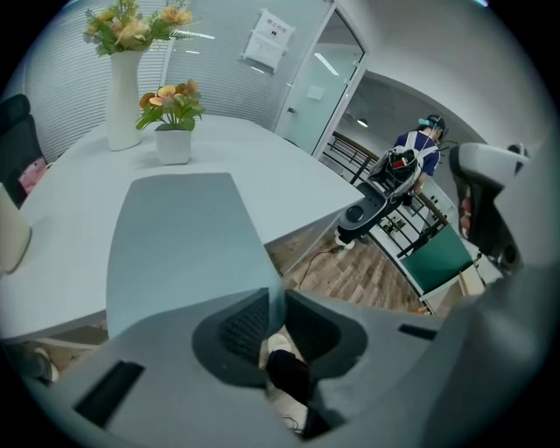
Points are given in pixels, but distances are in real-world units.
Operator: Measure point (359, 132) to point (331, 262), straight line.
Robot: 3526 millimetres
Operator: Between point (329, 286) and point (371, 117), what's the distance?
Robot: 3952 millimetres
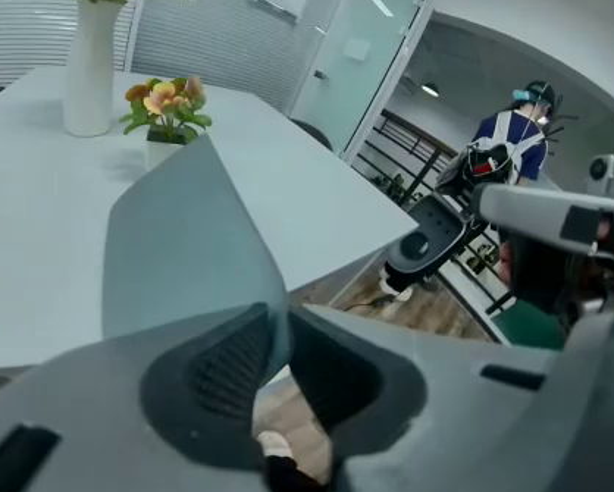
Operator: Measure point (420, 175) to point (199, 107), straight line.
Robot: 2150 millimetres
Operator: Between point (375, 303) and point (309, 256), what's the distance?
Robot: 1221 millimetres
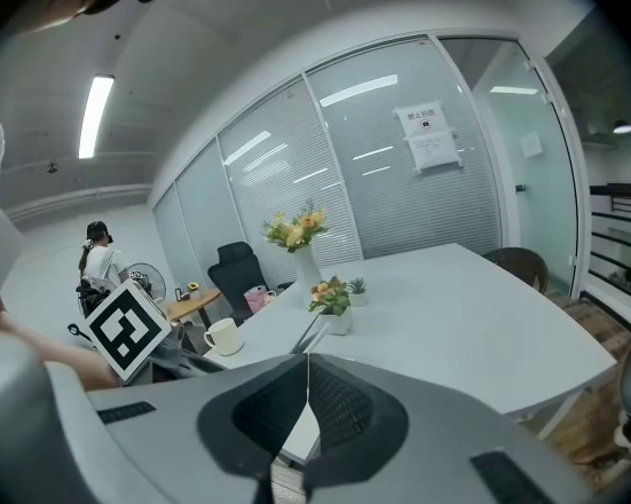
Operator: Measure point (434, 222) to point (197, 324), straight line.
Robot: 3722 millimetres
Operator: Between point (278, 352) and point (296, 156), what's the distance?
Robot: 1398 millimetres
